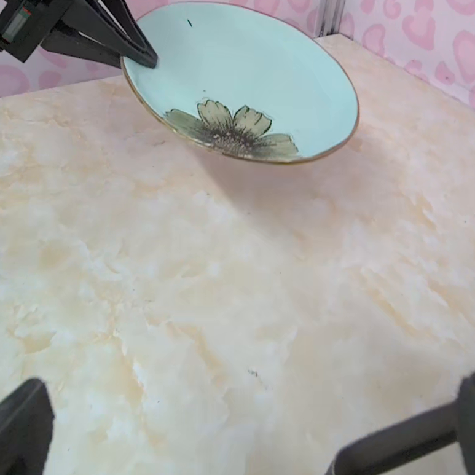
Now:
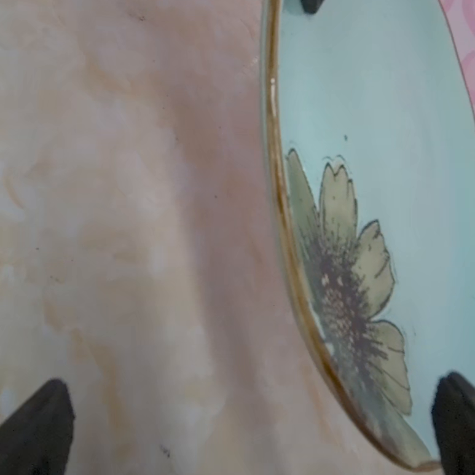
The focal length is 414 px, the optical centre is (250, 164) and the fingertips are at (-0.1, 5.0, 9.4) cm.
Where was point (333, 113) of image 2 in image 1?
[196, 86]
